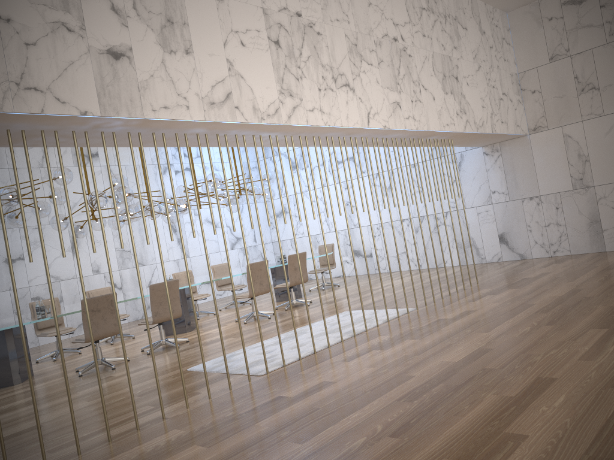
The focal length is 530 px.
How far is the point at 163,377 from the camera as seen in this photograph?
19.8 ft

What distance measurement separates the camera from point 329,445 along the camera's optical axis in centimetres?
329

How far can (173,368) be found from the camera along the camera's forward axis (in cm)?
641

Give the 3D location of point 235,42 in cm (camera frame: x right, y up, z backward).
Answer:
(-71, 185, -525)

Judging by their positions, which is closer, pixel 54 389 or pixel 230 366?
pixel 230 366

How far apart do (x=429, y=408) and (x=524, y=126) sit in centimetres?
847

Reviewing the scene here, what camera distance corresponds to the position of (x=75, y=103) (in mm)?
3994

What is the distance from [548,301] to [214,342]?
14.8 ft

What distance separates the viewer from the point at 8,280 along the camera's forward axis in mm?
10777

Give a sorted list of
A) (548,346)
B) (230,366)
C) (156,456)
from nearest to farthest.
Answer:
(156,456)
(548,346)
(230,366)

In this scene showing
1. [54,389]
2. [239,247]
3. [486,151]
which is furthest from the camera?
[239,247]

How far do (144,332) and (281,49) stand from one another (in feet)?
21.6

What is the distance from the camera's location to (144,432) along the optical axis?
4202 millimetres

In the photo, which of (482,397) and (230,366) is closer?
(482,397)

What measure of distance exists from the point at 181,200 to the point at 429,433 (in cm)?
686

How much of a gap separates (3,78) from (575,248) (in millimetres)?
10021

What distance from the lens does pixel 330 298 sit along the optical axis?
10326 mm

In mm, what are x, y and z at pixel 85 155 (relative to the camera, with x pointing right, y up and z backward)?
(-5123, 1726, -12294)

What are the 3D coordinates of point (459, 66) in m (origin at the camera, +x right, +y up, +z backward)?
(2.52, 2.71, -8.80)

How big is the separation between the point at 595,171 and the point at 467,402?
8.00 metres

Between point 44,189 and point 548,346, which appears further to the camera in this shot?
point 44,189

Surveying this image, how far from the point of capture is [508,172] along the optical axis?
36.3ft

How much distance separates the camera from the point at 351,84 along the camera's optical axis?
258 inches
